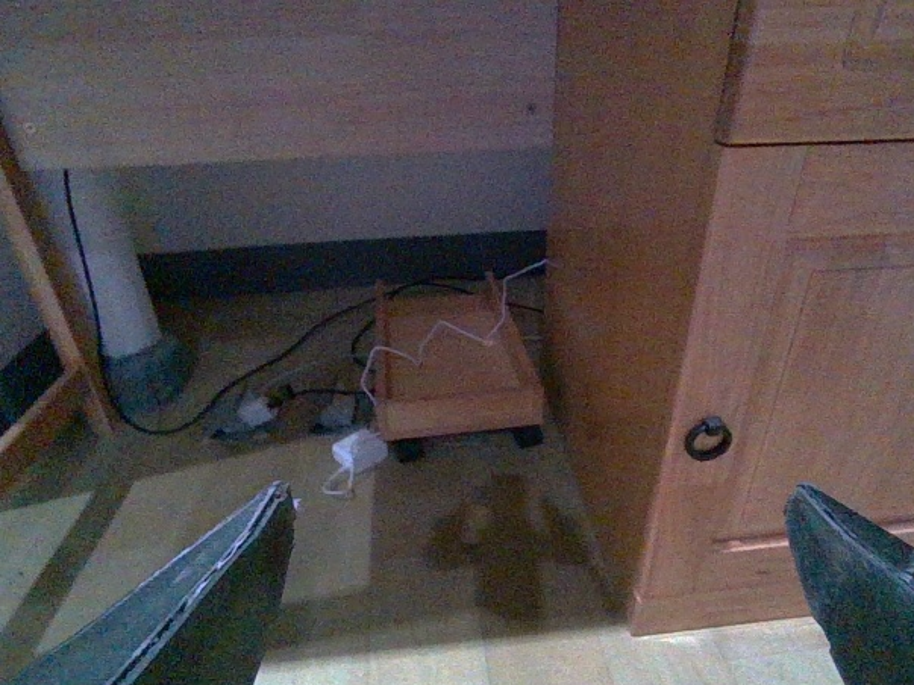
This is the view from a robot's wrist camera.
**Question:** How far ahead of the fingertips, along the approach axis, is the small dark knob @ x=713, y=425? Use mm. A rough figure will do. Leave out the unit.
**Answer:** 330

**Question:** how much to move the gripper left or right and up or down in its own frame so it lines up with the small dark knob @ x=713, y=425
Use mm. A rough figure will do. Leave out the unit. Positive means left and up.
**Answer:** -177, -216

